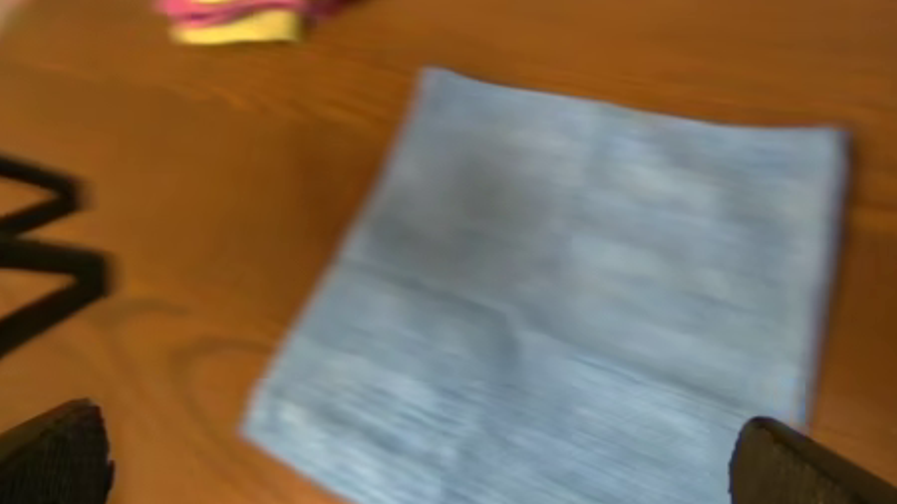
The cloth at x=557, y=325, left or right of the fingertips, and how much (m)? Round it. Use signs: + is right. +0.08
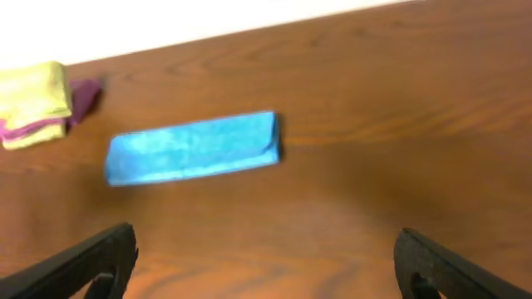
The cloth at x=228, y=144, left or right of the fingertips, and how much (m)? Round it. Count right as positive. -0.06
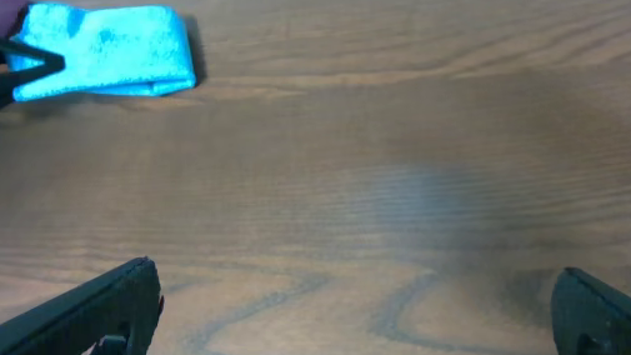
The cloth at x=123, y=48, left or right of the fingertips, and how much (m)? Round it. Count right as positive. -0.23
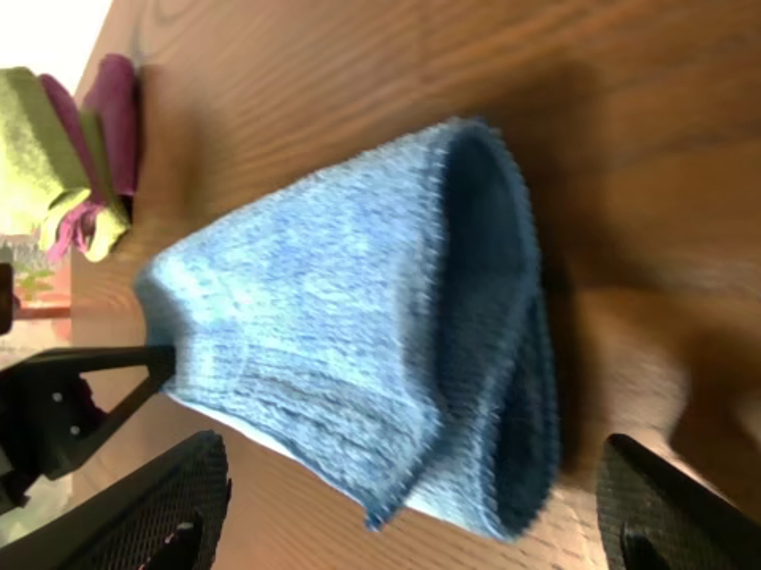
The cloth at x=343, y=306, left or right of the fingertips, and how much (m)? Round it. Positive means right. -0.02
